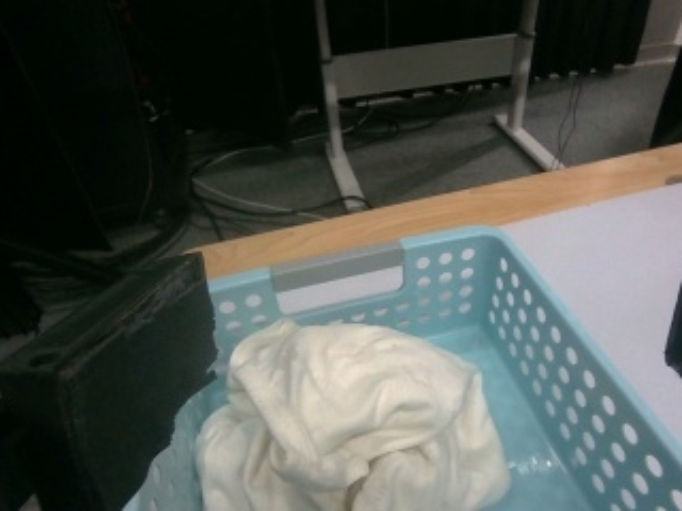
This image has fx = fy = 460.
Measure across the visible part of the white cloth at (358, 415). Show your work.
Physical size: about 15.2 cm
Endpoints: (214, 415), (489, 415)
Apparent size = 489 - 214 = 275 px
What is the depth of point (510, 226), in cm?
43.4
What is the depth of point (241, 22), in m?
1.429
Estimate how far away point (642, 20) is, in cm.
231.6
